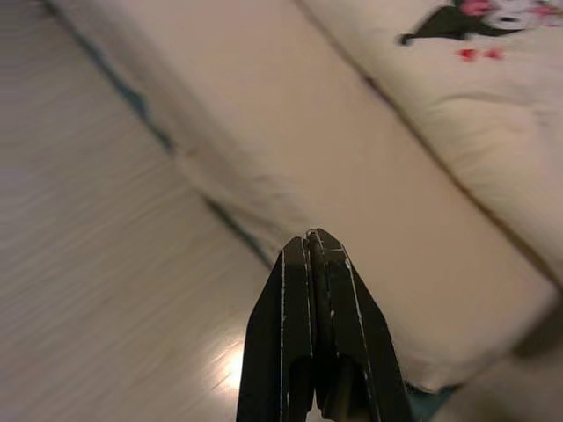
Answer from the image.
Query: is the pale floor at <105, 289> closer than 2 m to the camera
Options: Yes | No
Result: Yes
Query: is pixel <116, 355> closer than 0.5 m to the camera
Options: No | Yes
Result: No
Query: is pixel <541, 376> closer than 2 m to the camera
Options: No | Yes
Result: Yes
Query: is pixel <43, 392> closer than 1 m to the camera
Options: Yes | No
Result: Yes
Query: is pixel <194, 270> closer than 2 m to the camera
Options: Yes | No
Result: Yes
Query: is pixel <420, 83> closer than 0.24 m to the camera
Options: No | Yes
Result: No
